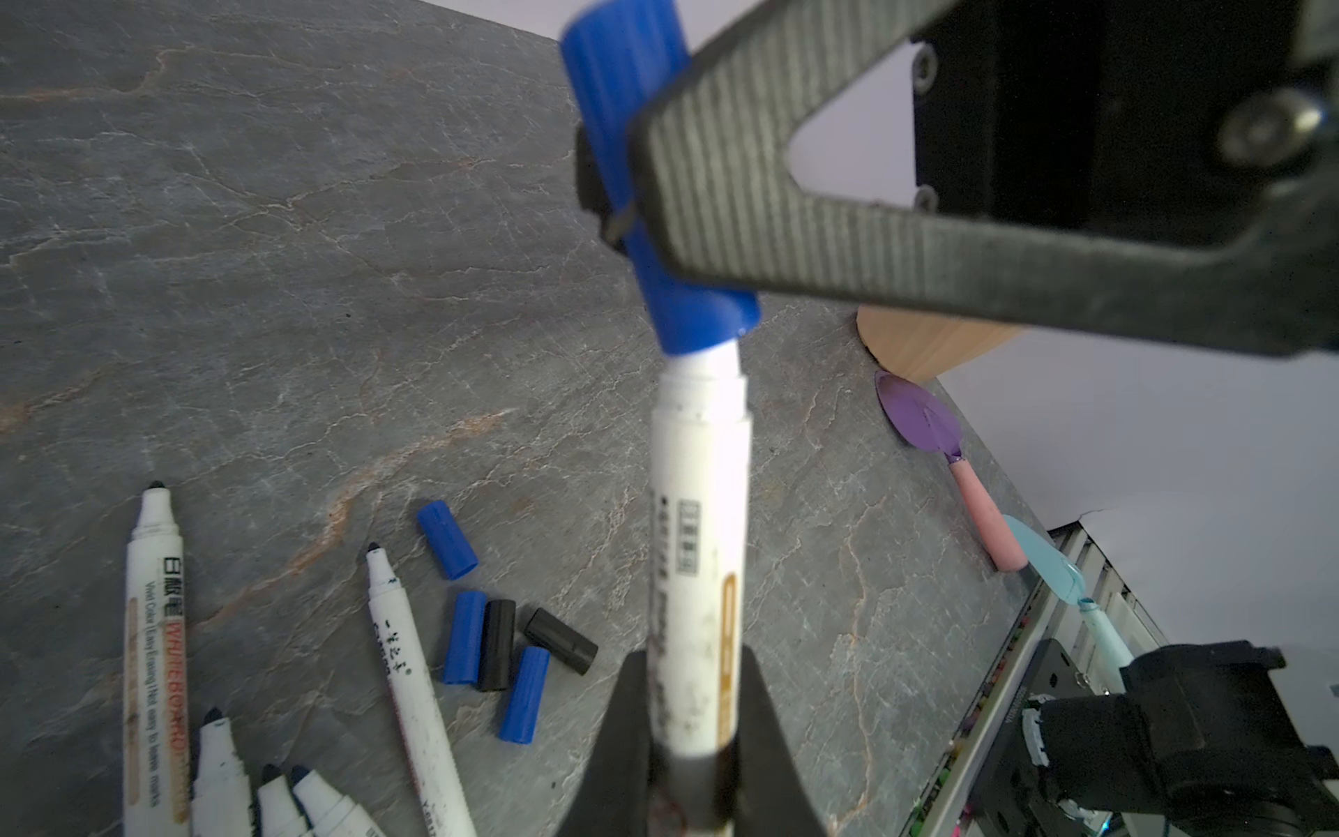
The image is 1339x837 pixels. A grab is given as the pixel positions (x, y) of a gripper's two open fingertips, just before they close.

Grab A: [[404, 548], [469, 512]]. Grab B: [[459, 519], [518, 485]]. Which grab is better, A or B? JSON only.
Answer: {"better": "A", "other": "misses"}

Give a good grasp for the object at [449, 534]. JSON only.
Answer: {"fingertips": [[411, 548], [467, 517]]}

